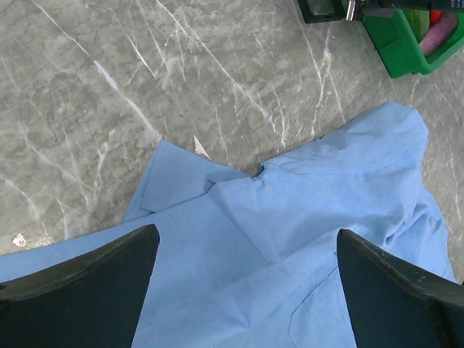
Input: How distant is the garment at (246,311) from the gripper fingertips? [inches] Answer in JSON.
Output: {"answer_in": 6.8}
